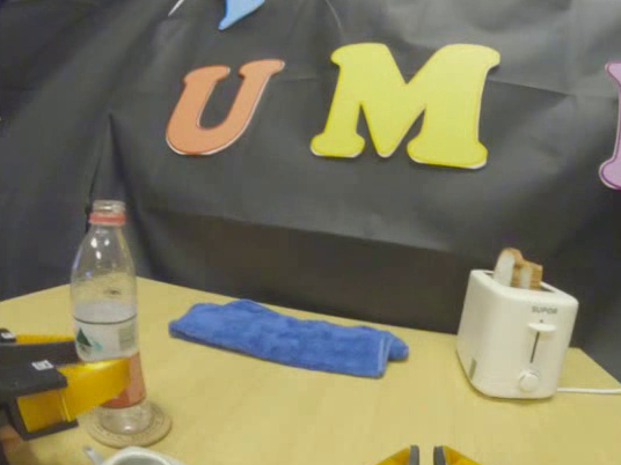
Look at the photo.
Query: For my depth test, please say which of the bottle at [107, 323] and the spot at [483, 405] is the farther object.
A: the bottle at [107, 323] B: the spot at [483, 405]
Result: B
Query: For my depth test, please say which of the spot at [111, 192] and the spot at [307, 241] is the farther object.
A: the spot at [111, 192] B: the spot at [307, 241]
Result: A
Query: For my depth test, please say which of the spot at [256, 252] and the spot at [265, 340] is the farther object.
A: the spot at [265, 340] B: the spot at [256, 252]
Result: B
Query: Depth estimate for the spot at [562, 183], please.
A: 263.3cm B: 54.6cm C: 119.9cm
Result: B
